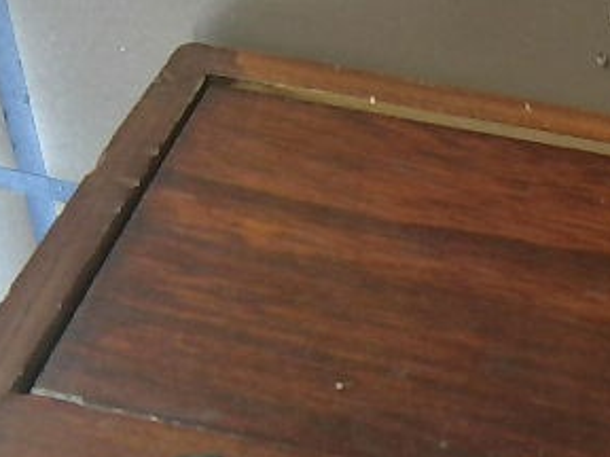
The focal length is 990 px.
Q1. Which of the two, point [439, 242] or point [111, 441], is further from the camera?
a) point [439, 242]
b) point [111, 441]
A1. a

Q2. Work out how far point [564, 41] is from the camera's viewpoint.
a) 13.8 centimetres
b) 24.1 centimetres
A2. b

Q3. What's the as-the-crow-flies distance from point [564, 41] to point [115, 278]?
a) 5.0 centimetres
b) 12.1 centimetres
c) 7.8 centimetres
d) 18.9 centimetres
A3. b

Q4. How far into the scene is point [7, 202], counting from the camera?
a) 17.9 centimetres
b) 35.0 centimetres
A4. b

